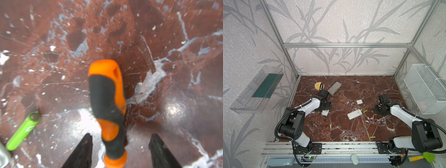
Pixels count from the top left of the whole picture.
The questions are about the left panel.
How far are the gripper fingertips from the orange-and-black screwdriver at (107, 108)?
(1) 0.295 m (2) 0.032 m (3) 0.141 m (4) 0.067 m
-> (2) 0.032 m
